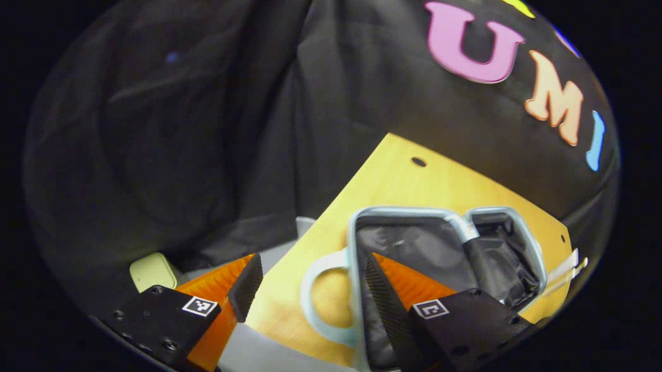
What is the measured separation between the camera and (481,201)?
1.587ft

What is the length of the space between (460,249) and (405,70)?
596 millimetres

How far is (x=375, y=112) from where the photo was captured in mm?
670

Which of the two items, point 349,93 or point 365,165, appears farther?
point 349,93

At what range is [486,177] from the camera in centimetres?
60.3

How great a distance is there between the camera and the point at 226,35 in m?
0.300

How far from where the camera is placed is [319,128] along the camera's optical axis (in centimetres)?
75.6

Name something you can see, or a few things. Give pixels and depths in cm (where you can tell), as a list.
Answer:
- wooden table (412,183): 49.4 cm
- pale green box (153,271)
- white tube (567,265)
- pale blue suitcase handle (318,299): 21.8 cm

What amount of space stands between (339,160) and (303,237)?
1.946 feet

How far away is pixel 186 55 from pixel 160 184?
38.3 centimetres

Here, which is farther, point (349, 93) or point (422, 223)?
point (349, 93)

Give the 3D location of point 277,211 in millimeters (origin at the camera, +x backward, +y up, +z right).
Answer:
(-898, -133, -245)

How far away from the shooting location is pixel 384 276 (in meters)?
0.106

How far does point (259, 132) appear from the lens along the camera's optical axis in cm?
63.0

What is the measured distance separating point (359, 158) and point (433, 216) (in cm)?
55.6

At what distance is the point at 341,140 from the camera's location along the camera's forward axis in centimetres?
78.2

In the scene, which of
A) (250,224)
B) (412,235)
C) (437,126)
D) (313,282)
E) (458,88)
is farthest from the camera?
(250,224)

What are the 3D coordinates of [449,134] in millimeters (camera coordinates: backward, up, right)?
(-591, 196, 413)
